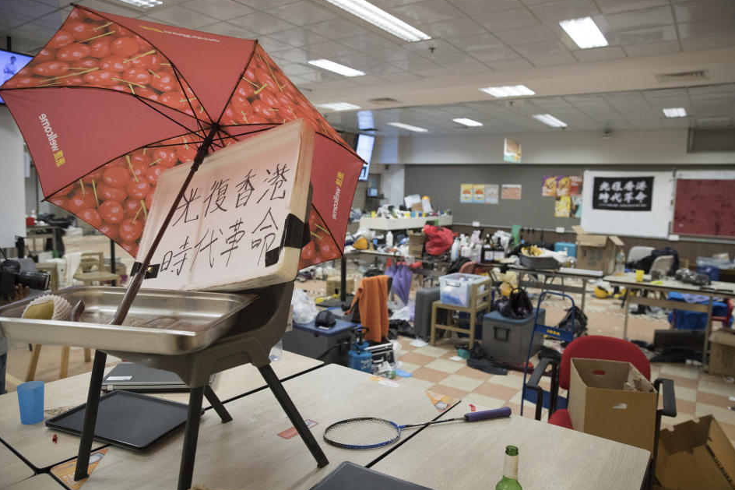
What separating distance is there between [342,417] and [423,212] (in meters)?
10.5

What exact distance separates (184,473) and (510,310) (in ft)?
13.8

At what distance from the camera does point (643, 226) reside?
411 inches

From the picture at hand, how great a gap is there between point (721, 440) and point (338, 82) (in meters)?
6.54

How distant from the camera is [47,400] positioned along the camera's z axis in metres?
1.47

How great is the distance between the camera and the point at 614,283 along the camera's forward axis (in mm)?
5284

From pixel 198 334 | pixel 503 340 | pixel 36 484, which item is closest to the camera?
pixel 198 334

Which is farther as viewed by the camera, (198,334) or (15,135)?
(15,135)

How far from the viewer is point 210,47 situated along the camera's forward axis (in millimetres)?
947

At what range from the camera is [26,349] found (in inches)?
181

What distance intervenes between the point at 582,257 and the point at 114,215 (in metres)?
5.56

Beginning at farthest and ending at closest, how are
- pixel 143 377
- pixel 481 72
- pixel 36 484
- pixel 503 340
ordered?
pixel 481 72 → pixel 503 340 → pixel 143 377 → pixel 36 484

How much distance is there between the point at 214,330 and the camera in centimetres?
79

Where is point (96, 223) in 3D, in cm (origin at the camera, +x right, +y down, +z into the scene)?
(-73, -6, 127)

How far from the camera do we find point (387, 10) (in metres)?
4.35

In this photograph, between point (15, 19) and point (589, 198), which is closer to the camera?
point (15, 19)

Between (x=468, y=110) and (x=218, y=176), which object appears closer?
(x=218, y=176)

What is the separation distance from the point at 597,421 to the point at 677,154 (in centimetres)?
1028

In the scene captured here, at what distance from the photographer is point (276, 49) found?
222 inches

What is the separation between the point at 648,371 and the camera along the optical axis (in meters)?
2.28

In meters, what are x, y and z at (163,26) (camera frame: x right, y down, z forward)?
(-0.43, -0.46, 0.99)

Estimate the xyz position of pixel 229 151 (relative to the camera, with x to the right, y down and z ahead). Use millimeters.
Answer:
(-303, -205, 1040)

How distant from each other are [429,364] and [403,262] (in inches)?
79.3
